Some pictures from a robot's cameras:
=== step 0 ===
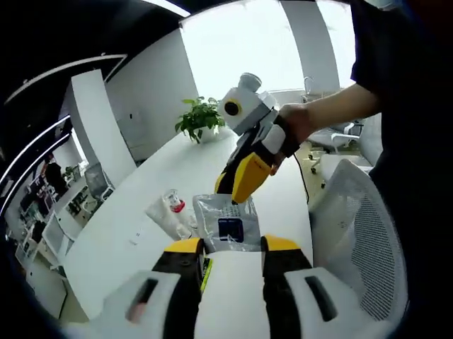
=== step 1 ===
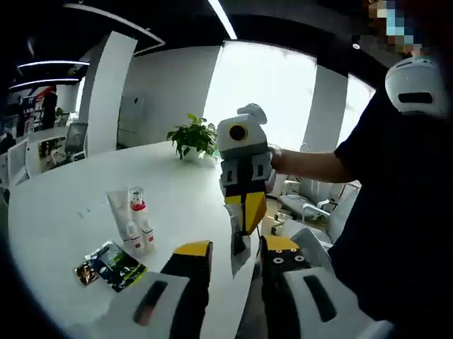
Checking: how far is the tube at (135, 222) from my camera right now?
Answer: 0.30 metres.
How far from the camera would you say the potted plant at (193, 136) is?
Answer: 1.03 metres.
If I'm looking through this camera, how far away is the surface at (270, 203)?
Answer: 2.41 metres.
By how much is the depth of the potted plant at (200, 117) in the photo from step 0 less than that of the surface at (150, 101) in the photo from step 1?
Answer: 1.65 metres.
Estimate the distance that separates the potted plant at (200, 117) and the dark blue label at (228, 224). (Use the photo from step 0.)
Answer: 0.97 metres.
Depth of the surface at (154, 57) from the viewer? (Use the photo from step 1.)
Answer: 2.37 metres.
